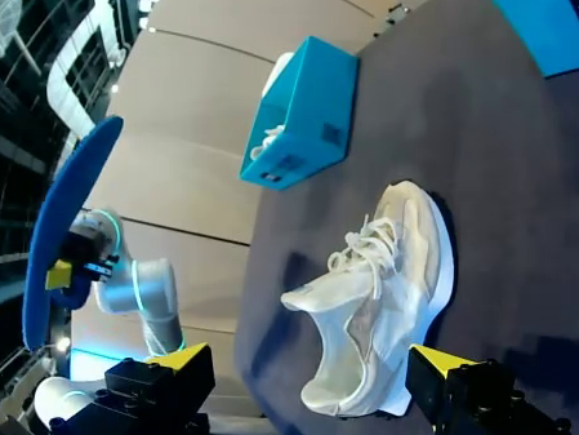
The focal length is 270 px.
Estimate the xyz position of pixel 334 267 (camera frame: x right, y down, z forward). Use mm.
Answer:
(50, 56, 297)

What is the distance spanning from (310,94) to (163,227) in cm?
140.8

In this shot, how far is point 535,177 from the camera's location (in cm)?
18.3

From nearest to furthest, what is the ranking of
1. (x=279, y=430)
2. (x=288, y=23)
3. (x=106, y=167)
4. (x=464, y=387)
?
(x=464, y=387) < (x=279, y=430) < (x=106, y=167) < (x=288, y=23)

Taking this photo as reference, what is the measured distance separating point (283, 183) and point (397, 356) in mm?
616

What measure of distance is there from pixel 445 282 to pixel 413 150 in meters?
0.205

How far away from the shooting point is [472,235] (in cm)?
24.3

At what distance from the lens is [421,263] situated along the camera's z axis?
0.808 feet

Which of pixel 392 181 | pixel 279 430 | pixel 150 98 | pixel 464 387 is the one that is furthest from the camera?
pixel 150 98

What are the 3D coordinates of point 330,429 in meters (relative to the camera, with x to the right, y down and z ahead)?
(0.063, 0.352, 0.350)

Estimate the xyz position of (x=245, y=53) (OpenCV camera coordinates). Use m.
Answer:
(-0.357, -1.276, 1.814)

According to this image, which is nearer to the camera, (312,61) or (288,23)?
(312,61)

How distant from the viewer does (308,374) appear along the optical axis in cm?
45.7

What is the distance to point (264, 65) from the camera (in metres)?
1.886

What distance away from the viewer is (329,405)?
22.5 centimetres

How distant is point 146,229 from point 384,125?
1574mm

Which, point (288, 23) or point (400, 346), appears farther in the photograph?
point (288, 23)

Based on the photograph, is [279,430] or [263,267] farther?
[263,267]

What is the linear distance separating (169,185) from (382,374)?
175.0 cm

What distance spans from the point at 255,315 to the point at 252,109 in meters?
1.603

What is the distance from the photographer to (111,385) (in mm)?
61

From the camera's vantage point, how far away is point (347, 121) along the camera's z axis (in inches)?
21.69

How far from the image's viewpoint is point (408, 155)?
1.215 feet
